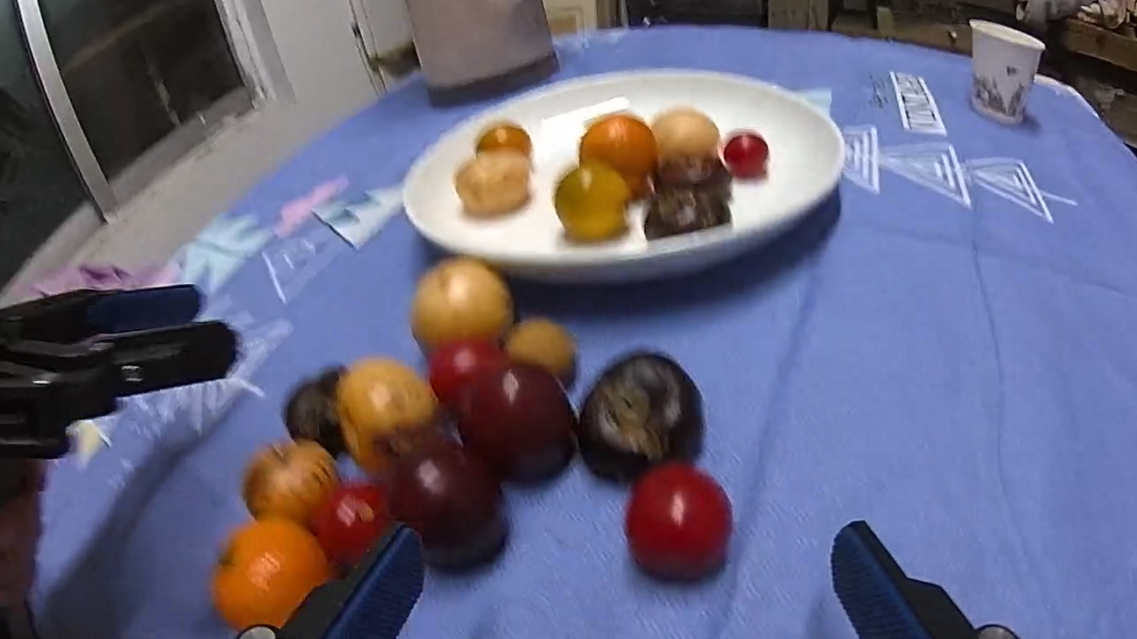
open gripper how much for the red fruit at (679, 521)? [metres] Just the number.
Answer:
0.030
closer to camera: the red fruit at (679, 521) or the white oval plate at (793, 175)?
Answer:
red fruit
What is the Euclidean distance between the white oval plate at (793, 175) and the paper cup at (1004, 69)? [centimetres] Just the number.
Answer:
27.3
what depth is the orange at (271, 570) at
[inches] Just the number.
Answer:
5.3
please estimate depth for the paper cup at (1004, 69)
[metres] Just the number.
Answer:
0.317
